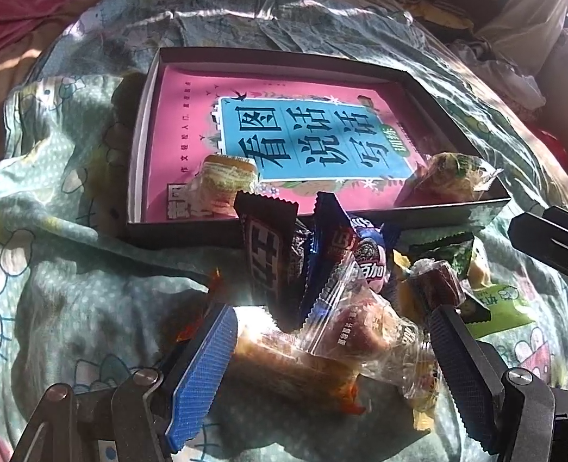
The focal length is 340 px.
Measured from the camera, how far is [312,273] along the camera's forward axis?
17.0cm

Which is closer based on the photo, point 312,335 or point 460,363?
point 460,363

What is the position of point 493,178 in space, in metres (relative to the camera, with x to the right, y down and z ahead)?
(0.176, -0.044, 0.243)

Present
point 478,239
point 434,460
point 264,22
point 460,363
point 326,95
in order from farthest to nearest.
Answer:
point 264,22
point 326,95
point 478,239
point 434,460
point 460,363

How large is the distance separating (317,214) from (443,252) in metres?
0.101

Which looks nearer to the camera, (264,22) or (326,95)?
(326,95)

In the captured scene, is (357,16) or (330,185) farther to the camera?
(357,16)

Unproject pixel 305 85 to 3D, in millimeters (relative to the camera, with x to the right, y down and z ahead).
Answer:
(20, -160, 347)

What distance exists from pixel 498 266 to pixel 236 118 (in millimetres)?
265

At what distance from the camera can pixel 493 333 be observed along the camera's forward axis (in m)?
0.209

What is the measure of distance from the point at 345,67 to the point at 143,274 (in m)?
0.319

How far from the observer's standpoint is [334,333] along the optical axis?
0.479ft

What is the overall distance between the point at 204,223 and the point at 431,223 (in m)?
0.167

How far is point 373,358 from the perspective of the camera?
146 mm

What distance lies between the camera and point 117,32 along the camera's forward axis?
1.192 feet

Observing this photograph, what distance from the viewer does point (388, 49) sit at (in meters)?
0.515

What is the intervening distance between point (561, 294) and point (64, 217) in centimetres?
41.4

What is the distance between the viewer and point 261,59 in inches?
12.96

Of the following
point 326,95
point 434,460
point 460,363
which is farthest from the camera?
point 326,95

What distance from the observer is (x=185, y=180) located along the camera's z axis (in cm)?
23.0

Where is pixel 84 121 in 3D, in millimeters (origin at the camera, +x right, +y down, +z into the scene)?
(-176, -91, 243)

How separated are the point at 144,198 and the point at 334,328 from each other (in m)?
0.148

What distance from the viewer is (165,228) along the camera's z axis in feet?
0.563
